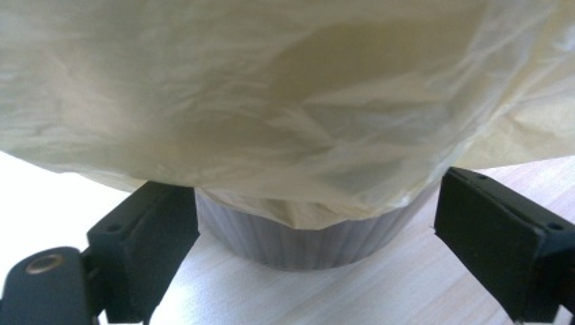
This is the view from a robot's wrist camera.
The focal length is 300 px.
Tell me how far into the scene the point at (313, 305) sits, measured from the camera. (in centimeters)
16.8 cm
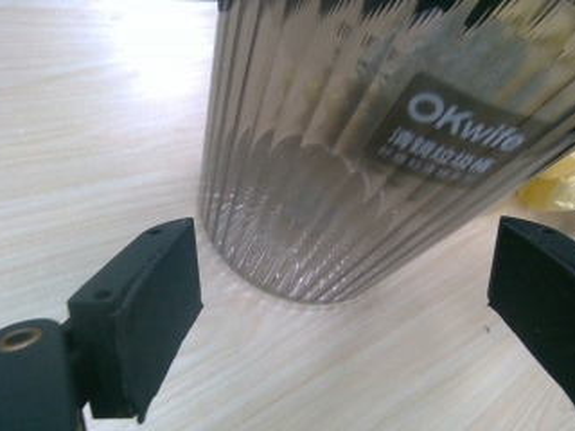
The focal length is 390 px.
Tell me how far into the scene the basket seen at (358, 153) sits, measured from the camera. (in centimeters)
14.6 cm
